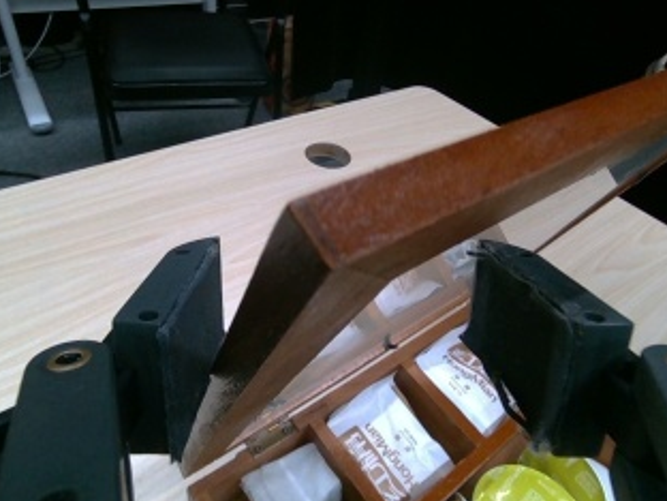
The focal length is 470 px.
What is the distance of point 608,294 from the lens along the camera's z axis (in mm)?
407

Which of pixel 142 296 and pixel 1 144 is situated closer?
pixel 142 296

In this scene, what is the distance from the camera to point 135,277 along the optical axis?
33.4cm

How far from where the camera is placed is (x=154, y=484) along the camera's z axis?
0.239 meters

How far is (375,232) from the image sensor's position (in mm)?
46

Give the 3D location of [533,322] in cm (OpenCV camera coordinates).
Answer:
(3.3, 1.2, 7.8)

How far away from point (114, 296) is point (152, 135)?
1328 millimetres

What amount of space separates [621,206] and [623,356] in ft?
1.701

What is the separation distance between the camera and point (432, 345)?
0.274m

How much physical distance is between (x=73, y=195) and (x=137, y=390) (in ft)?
1.235

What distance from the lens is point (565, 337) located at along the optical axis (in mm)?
70

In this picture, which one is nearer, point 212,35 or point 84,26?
point 84,26

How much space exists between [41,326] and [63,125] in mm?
1463

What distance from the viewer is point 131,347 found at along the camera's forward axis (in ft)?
0.223

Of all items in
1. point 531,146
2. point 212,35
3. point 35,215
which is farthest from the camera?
point 212,35

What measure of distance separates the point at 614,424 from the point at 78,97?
6.301 ft

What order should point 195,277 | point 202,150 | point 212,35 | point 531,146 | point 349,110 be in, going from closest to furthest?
point 531,146 → point 195,277 → point 202,150 → point 349,110 → point 212,35

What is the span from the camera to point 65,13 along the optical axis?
1.813 meters

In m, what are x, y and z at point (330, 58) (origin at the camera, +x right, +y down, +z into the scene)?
(-0.013, -0.662, 1.604)

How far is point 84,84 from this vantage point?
1.699 metres

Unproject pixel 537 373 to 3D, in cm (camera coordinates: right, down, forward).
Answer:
(3.3, 2.0, 7.6)

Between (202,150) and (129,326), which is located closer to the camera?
(129,326)

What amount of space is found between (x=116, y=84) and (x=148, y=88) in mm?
67
